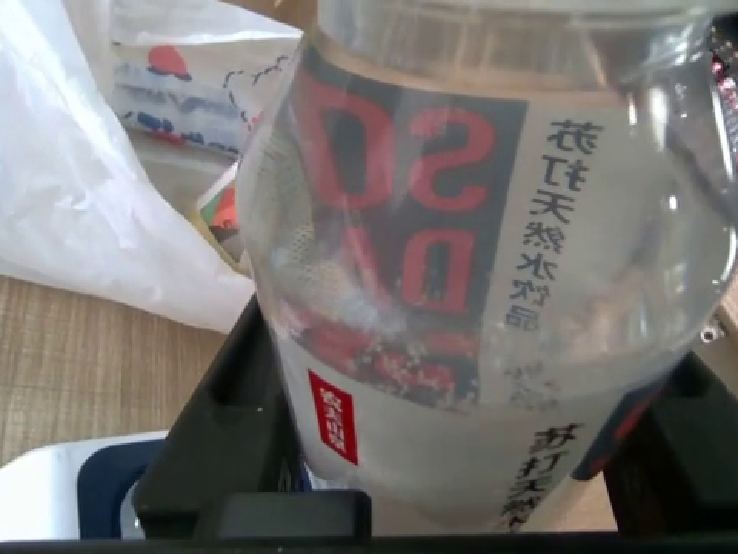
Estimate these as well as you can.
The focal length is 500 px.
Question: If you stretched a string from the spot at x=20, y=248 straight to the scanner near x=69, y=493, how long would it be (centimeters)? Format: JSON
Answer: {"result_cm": 10.5}

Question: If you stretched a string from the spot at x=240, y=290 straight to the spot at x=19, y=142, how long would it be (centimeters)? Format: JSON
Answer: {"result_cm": 10.1}

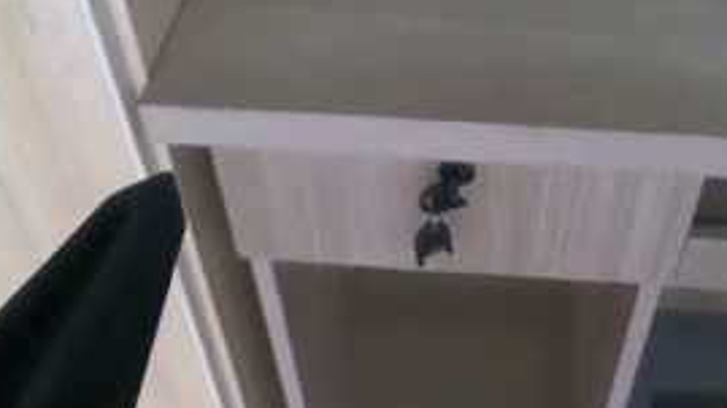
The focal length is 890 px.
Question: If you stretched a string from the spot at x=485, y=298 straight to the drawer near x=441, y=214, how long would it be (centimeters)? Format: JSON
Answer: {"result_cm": 58.5}

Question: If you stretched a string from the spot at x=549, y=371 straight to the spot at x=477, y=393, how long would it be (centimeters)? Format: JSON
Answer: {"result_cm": 9.2}

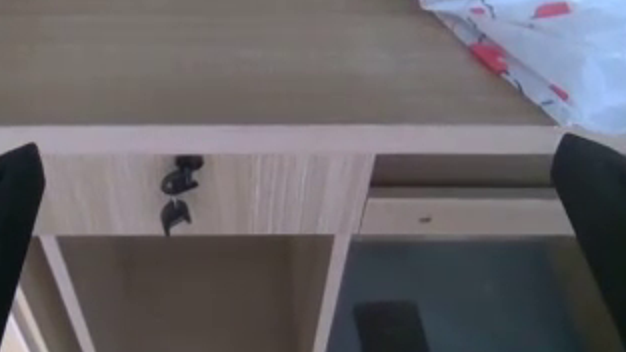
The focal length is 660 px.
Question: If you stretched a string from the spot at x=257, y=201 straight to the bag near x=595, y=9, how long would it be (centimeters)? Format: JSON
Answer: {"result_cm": 28.1}

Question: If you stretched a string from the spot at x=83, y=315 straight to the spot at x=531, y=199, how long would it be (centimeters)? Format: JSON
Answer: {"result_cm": 46.6}

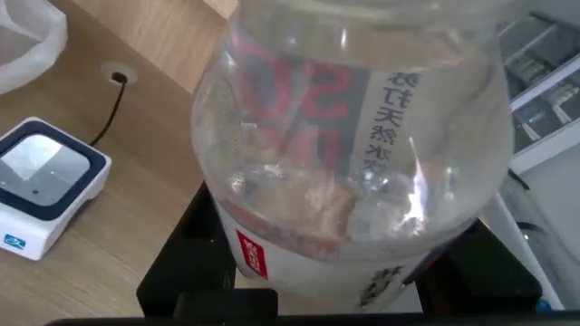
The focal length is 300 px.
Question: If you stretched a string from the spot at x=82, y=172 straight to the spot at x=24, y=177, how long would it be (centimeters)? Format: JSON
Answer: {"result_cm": 4.9}

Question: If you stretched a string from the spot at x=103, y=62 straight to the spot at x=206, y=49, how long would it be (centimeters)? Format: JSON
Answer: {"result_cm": 18.2}

